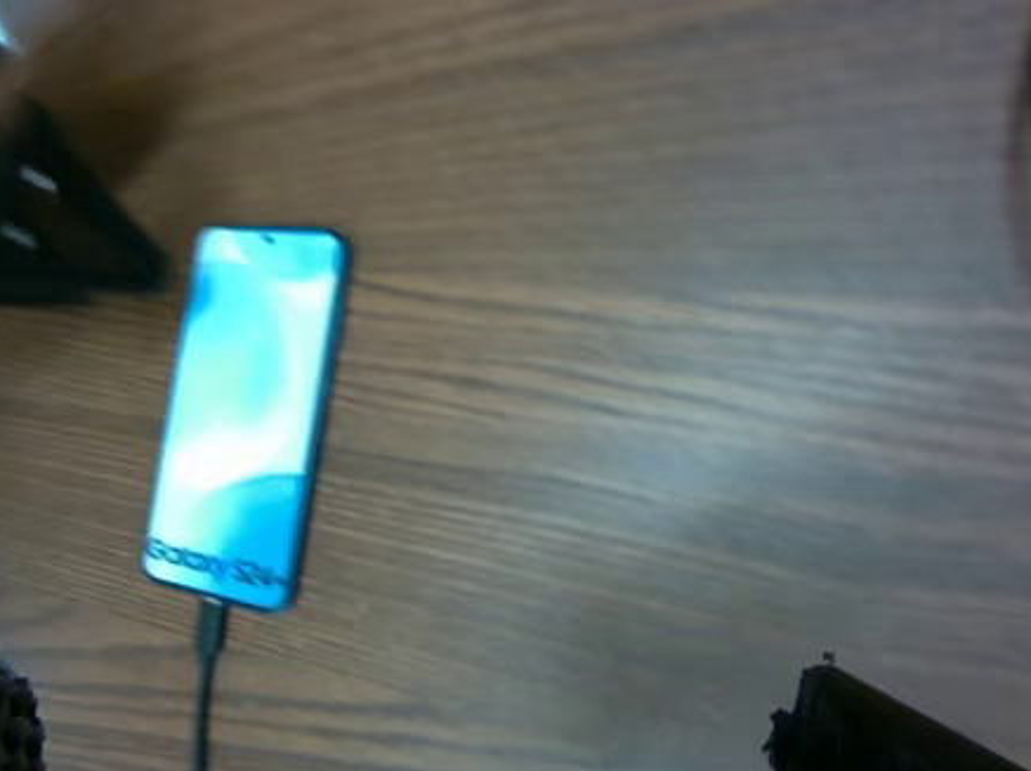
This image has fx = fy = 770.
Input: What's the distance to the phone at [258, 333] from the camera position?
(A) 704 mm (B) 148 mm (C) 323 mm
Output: (C)
